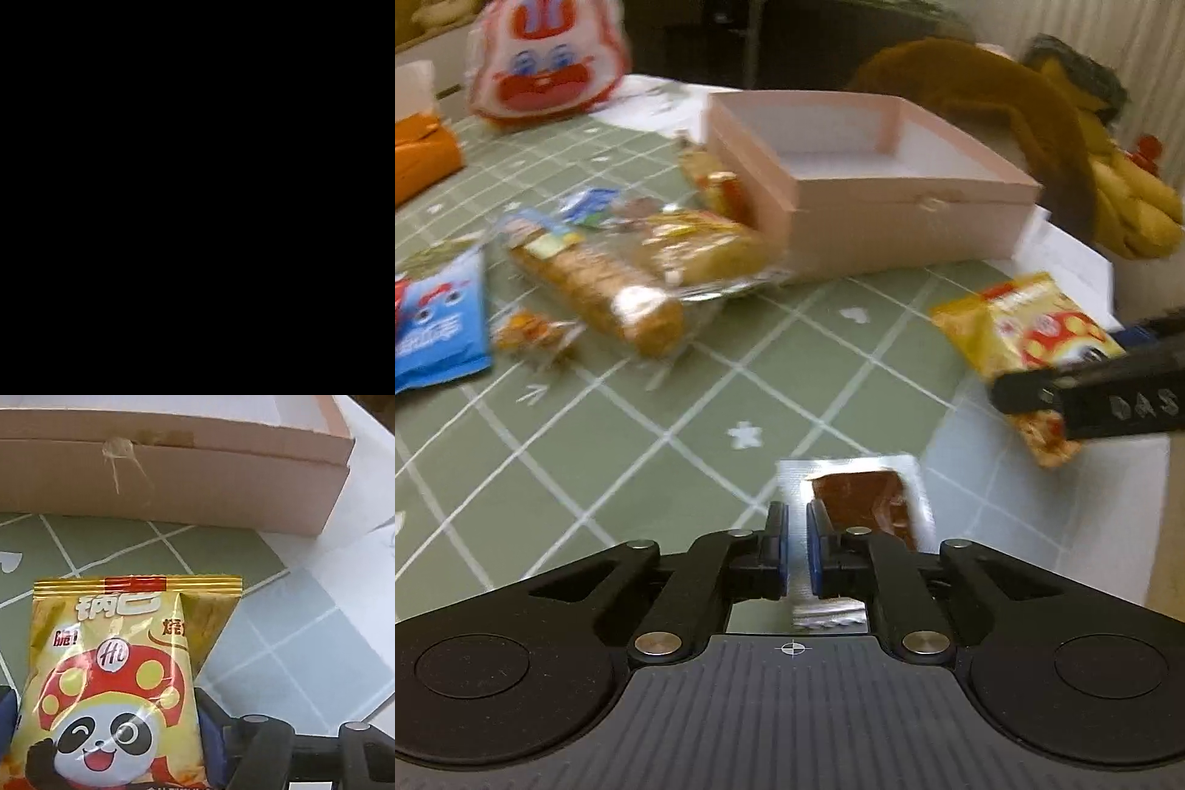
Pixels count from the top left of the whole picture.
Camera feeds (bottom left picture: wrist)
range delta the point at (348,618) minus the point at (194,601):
3.6in
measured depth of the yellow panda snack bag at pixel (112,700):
4.5in
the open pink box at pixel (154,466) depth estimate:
8.6in
